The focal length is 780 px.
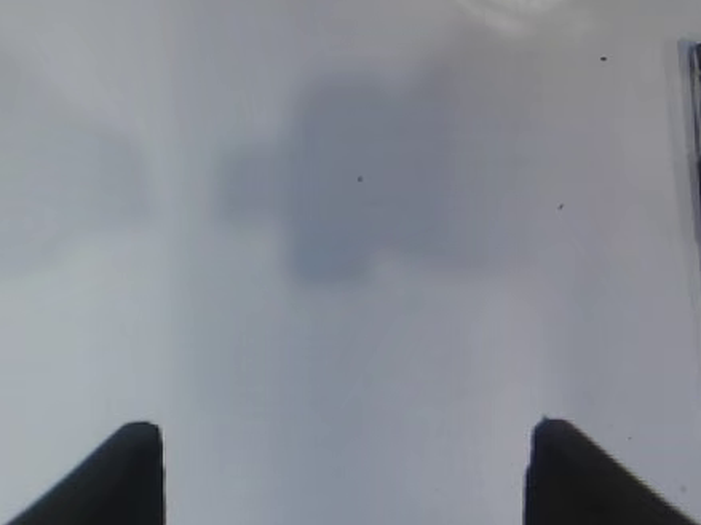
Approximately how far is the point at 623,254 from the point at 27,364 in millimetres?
196

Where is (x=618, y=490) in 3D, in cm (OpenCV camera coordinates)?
(3.2, 2.7, 9.6)

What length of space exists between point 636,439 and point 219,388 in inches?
5.73

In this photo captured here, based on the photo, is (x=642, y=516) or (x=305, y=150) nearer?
(x=642, y=516)

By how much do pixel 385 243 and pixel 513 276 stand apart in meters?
0.05

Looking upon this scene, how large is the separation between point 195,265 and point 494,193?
0.10 metres

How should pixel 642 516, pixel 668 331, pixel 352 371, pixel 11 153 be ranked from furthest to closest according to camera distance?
1. pixel 668 331
2. pixel 352 371
3. pixel 11 153
4. pixel 642 516

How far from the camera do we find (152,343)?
0.24 metres

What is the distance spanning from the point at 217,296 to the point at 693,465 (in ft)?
0.58

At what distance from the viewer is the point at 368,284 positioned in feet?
0.83

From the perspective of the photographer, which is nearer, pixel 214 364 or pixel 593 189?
pixel 214 364

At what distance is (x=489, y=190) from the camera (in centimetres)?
26.0

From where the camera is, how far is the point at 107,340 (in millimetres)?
236

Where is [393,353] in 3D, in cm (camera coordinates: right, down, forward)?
(1.4, 3.0, 25.5)

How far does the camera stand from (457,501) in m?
0.26

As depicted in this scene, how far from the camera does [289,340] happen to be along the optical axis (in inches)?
9.75

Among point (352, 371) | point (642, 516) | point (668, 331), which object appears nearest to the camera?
point (642, 516)

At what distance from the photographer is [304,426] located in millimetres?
250

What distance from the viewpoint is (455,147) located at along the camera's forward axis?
0.26 m

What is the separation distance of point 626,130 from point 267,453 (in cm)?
16.1

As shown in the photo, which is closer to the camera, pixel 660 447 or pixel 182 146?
pixel 182 146

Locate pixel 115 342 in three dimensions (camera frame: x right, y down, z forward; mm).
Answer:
(-71, 24, 236)

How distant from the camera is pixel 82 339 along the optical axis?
234 millimetres
